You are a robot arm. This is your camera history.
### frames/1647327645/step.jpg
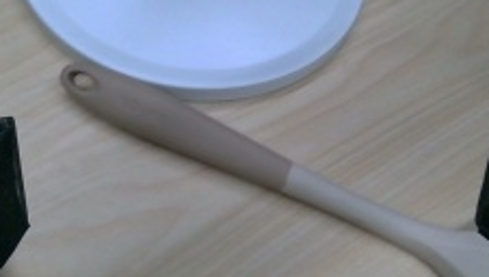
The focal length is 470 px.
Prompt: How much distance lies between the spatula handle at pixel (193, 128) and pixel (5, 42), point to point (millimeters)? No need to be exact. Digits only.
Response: 113

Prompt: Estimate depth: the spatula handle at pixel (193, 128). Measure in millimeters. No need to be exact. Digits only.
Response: 219

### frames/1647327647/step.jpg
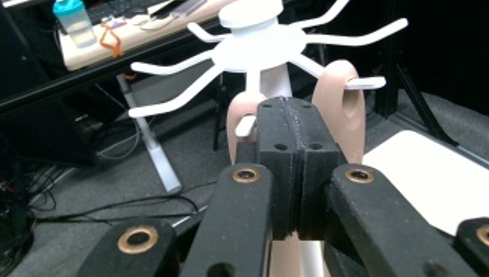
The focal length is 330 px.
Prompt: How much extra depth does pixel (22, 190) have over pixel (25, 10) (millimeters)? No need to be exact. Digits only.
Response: 381

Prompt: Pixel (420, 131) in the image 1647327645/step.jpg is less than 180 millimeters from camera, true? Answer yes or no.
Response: No

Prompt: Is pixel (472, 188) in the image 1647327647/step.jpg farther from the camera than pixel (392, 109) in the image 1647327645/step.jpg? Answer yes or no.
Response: Yes

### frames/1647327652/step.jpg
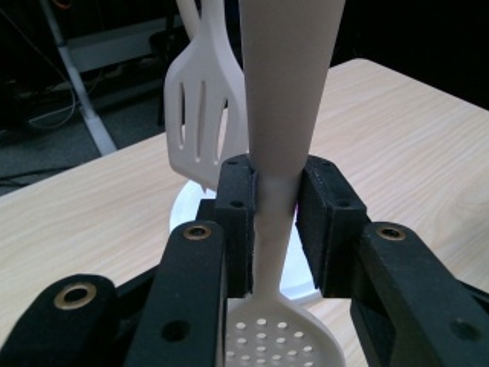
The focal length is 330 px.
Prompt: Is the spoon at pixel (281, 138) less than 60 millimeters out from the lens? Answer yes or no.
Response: No

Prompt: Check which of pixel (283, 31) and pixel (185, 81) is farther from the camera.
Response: pixel (185, 81)

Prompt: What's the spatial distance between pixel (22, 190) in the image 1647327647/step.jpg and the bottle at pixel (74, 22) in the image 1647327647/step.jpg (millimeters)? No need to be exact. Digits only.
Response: 1020

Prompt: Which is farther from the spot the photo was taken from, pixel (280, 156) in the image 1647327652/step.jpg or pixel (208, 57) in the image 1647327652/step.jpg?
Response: pixel (208, 57) in the image 1647327652/step.jpg

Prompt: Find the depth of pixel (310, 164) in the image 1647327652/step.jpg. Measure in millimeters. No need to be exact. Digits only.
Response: 102

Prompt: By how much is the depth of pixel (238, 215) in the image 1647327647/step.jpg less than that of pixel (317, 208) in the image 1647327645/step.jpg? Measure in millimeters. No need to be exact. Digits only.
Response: 164

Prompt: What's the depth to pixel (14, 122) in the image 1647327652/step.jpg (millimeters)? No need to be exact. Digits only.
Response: 1473

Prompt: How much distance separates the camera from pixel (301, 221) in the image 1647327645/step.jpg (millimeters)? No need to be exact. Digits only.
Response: 225

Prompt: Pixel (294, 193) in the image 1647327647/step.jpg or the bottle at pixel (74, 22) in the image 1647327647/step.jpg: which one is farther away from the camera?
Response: bottle at pixel (74, 22) in the image 1647327647/step.jpg

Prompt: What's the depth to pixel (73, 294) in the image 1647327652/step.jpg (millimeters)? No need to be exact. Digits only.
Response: 62

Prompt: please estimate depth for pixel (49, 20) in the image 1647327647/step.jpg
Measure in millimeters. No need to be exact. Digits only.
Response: 1382

